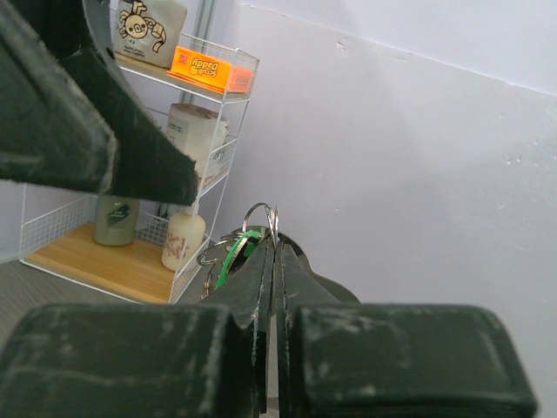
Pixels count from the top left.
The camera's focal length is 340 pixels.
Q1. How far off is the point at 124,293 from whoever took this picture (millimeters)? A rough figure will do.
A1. 640 mm

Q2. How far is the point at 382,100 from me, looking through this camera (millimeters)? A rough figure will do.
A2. 692 mm

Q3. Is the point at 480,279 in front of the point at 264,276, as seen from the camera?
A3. no

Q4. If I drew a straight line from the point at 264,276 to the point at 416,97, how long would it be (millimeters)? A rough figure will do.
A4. 667 mm

